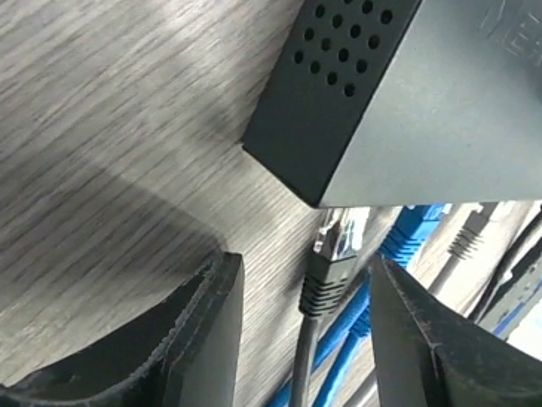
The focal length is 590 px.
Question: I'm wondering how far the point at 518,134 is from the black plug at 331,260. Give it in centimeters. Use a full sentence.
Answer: The distance separating the black plug at 331,260 and the point at 518,134 is roughly 6.8 centimetres.

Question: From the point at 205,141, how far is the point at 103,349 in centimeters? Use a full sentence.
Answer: Between the point at 205,141 and the point at 103,349, the distance is 5.1 centimetres.

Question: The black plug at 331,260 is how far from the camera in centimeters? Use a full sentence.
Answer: The black plug at 331,260 lies at roughly 17.4 centimetres from the camera.

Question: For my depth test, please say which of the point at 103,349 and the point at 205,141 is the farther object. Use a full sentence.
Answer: Comparing how far the point at 103,349 and the point at 205,141 are from the camera, the farther is the point at 205,141.

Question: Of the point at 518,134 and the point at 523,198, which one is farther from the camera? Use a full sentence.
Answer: Comparing the point at 523,198 with the point at 518,134, the object at greater depth is the point at 523,198.

